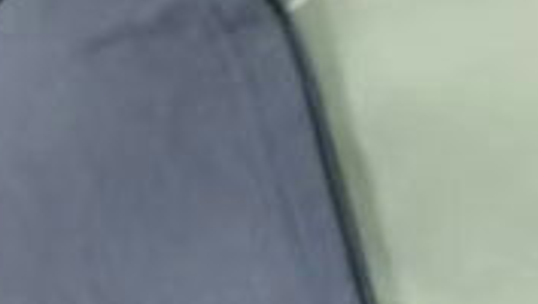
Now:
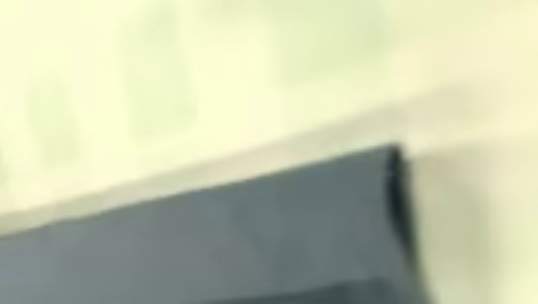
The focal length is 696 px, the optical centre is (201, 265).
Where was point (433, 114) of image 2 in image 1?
out of view
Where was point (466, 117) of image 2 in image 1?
out of view
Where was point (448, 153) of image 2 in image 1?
out of view
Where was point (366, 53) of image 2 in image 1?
out of view
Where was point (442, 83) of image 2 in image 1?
out of view
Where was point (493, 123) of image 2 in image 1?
out of view
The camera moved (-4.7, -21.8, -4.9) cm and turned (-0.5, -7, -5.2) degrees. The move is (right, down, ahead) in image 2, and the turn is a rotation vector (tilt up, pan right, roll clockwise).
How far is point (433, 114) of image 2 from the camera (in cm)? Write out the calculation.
In image 1: out of view, so can't triangulate
Depth by eye ≈ 19.5 cm
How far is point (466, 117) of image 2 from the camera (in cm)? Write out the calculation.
In image 1: out of view, so can't triangulate
Depth by eye ≈ 18.8 cm
